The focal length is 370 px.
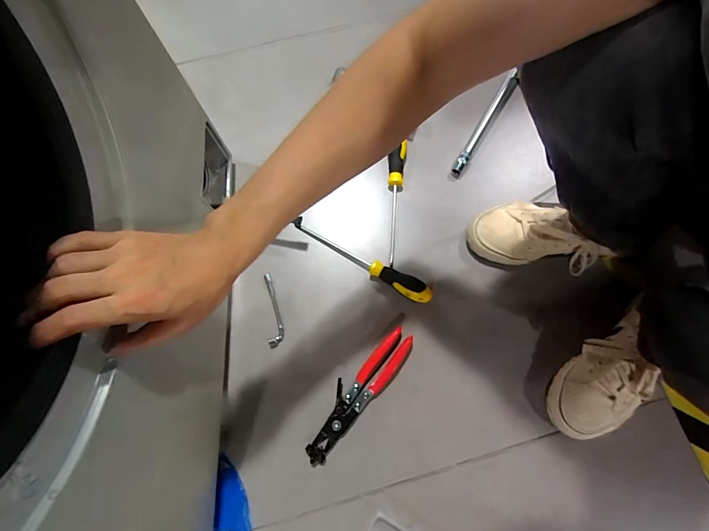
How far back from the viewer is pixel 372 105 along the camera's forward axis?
0.311 metres

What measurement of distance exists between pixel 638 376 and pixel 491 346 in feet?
0.613

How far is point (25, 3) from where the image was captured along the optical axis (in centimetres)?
26.0

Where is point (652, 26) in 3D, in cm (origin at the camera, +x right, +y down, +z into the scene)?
(16.9, -13.5, 20.5)

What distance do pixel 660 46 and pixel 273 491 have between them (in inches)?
24.08

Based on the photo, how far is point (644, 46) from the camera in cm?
21.4

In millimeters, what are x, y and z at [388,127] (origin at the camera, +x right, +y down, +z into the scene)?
(30, -122, 323)

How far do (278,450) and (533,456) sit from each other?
1.190ft

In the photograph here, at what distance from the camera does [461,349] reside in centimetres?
55.9

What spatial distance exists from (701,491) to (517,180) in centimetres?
51.7

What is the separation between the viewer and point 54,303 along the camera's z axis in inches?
10.24

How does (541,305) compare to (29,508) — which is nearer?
(29,508)

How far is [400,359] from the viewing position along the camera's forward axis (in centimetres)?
55.1

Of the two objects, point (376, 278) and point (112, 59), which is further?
point (376, 278)

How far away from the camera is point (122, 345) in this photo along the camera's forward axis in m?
0.304

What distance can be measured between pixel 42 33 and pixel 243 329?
401 millimetres

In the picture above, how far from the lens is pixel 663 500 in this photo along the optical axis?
51.0cm

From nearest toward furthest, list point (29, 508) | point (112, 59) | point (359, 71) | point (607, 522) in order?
point (29, 508) → point (359, 71) → point (112, 59) → point (607, 522)

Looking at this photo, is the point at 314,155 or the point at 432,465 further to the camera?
the point at 432,465

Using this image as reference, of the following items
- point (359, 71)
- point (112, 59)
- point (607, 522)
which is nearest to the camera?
point (359, 71)

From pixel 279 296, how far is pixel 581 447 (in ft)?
1.620

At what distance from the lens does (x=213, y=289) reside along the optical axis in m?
0.313

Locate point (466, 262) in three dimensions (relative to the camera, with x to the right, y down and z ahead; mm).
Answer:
(180, -5, 596)
